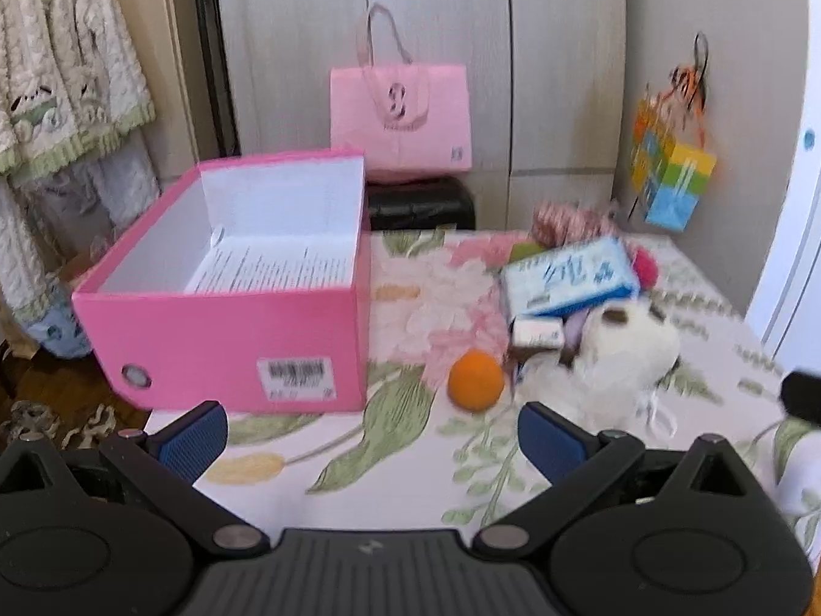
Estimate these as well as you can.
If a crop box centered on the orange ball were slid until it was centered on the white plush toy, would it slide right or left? right
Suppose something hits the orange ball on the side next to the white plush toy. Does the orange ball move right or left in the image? left
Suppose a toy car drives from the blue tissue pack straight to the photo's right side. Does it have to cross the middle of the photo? no
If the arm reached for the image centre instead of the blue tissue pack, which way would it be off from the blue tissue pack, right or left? left
